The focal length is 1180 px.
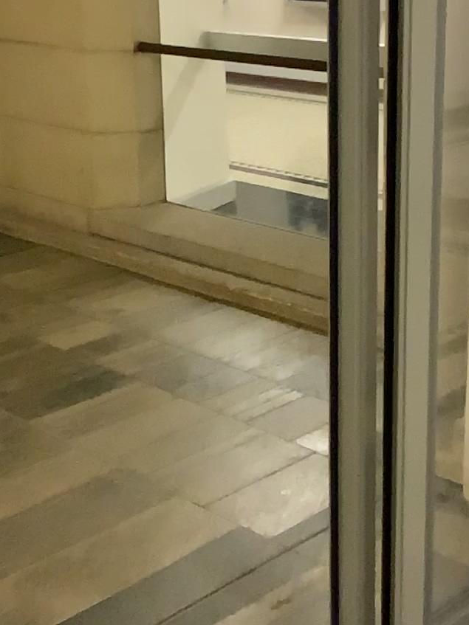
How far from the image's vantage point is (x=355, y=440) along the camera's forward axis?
2059 millimetres

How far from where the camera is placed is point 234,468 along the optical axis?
3428mm

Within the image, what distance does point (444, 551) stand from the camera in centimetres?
214

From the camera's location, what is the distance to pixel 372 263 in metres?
1.96

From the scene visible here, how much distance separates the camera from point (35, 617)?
9.02 feet

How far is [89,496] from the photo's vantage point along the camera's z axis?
10.8 ft

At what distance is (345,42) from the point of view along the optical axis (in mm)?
1863

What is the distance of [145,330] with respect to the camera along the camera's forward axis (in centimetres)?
451

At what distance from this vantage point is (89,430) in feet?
12.1
